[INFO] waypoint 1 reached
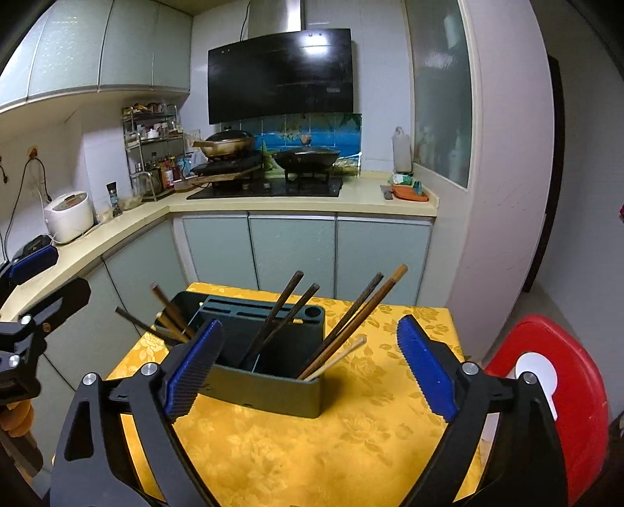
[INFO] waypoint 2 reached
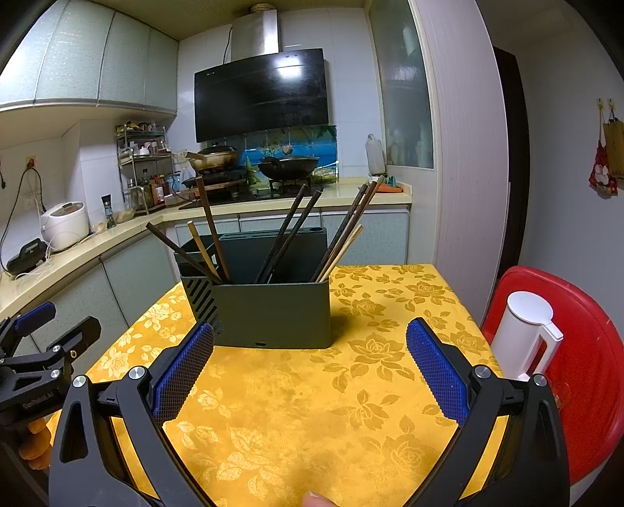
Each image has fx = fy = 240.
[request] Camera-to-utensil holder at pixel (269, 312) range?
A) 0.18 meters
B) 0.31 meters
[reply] B
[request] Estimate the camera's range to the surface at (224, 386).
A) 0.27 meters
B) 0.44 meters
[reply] A
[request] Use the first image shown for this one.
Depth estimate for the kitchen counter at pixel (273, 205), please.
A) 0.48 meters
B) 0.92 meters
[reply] B
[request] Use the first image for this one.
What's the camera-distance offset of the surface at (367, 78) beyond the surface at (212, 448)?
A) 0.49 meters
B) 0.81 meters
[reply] B
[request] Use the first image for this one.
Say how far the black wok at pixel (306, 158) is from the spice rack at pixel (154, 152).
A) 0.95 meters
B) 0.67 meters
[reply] A
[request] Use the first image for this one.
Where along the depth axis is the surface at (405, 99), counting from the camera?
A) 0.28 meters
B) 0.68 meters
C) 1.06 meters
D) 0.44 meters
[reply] C
